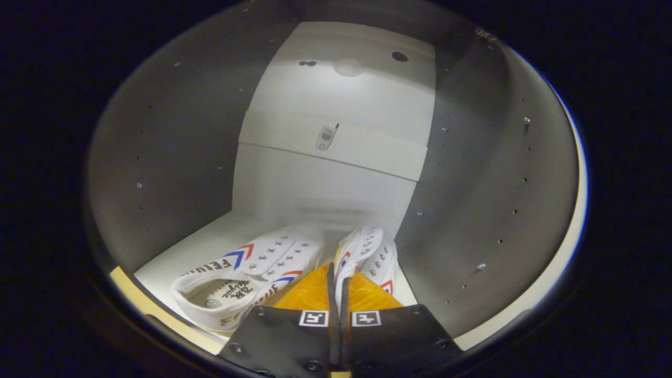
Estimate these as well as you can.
direct distance the small metal fitting at 325,137–the white back panel at 325,184: 8.5 centimeters
spatial distance the surface at 394,303 to the surface at 225,230: 25.0 centimeters
depth to the white back panel at 325,184: 27.3 centimeters
